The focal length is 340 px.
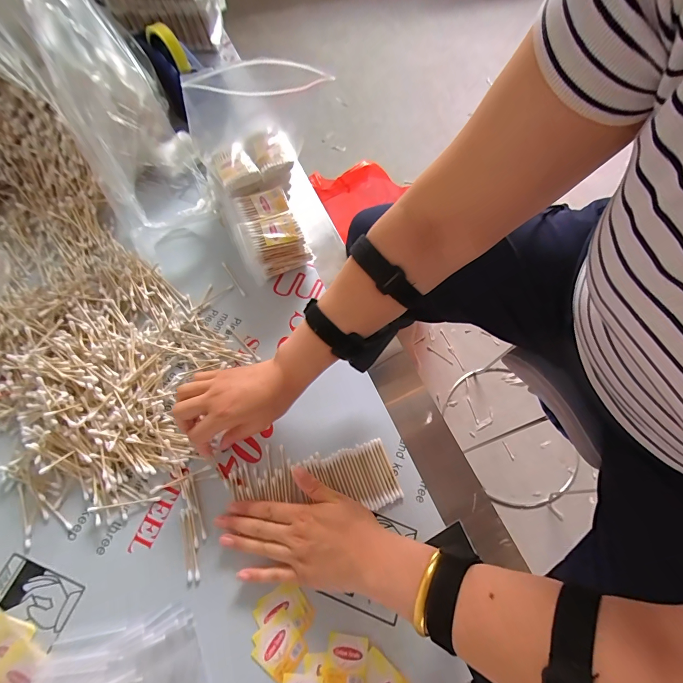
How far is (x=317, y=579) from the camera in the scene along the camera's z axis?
1.099 feet

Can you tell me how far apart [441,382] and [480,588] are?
2.342 feet

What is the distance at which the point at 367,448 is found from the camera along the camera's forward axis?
1.387ft

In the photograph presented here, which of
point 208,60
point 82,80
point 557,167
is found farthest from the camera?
point 208,60

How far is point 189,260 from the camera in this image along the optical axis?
0.538 metres

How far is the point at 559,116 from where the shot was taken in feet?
0.690

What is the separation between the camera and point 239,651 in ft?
1.110

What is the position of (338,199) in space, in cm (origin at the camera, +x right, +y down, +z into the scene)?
(-0.7, -33.8, 81.9)

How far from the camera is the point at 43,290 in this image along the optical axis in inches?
19.20

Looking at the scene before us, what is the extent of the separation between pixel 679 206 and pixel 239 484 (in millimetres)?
435

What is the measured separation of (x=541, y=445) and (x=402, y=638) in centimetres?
69.4

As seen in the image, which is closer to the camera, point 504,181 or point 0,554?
point 504,181

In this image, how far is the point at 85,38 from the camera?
17.29 inches

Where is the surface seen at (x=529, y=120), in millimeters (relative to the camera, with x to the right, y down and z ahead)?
(117, -137, 214)

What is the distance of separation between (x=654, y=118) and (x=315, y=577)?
16.53 inches

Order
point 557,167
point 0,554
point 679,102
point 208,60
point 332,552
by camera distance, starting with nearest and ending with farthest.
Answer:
point 679,102, point 557,167, point 332,552, point 0,554, point 208,60

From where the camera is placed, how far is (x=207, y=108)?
0.399 meters

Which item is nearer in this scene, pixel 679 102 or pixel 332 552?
pixel 679 102

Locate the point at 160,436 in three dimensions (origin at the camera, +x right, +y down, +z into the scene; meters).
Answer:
(-0.217, 0.114, 0.413)

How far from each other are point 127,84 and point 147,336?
0.363 m

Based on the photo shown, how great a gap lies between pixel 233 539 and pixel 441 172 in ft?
1.333

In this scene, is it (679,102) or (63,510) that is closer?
(679,102)

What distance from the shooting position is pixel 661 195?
17.9 cm
